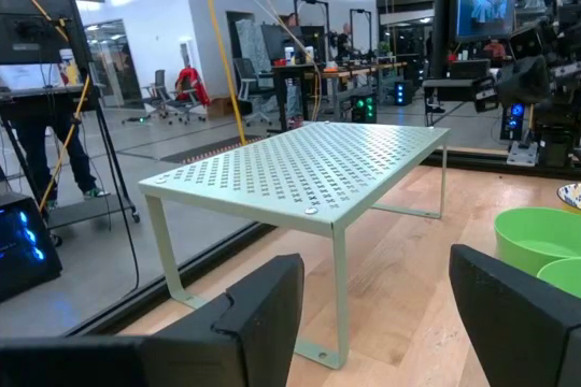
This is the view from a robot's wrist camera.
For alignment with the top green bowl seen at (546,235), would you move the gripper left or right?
That's right.

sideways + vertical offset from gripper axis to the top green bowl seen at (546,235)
Move 24.6 centimetres to the right and 14.0 centimetres down.

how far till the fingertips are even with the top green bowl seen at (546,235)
29.7 centimetres from the fingertips.

